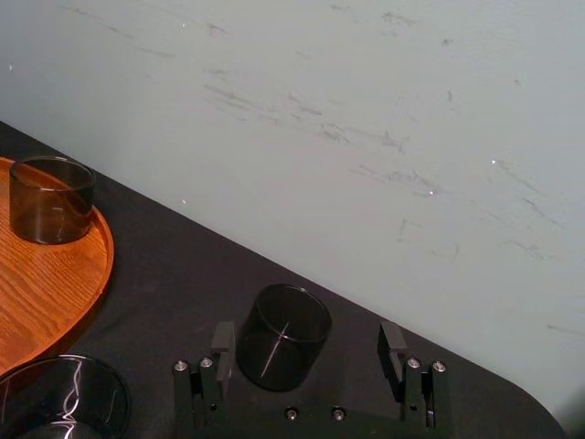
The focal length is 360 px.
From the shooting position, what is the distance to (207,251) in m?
0.413

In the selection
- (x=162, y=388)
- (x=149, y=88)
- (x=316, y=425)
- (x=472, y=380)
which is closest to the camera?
(x=316, y=425)

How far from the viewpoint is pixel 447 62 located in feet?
1.088

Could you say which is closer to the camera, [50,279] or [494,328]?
[50,279]

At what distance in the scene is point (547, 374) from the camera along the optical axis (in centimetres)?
41.0

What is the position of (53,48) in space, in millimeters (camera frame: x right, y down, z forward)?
(-306, -225, 452)

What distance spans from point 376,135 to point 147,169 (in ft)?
0.969

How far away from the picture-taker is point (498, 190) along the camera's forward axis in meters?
0.358

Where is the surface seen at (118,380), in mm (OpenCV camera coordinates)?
(-97, 86, 197)

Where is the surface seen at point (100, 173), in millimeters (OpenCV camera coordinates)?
(-269, -72, 495)

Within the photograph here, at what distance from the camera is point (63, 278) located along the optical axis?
0.990 feet

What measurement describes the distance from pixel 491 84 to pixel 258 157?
24.7 cm

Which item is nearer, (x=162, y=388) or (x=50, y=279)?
(x=162, y=388)

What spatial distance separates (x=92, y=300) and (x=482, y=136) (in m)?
0.373

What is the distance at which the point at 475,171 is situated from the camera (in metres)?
0.357

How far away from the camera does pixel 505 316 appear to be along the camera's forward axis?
40.2 cm

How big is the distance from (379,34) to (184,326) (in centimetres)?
32.2

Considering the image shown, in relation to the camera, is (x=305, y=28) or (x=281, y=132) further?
(x=281, y=132)

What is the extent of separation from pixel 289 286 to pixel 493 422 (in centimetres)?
24.6

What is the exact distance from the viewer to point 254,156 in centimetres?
42.1

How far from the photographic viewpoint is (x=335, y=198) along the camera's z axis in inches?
16.17

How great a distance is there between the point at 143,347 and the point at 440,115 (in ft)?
1.101

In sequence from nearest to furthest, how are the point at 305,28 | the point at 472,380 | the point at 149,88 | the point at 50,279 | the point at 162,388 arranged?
the point at 162,388 < the point at 50,279 < the point at 305,28 < the point at 472,380 < the point at 149,88
